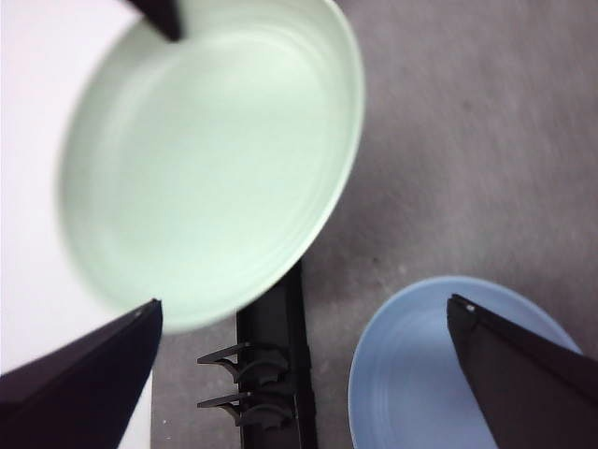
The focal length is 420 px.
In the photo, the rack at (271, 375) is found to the left of the gripper.
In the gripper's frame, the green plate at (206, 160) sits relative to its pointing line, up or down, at 1.3cm up.
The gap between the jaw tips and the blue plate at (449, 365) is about 24.7cm.
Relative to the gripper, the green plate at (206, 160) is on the left.
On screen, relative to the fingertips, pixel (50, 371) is lower.
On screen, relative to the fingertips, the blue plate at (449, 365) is lower.
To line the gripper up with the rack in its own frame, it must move 24.6cm down.
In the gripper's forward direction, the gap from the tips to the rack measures 26.4cm.
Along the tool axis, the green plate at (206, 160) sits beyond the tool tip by 16.5cm.
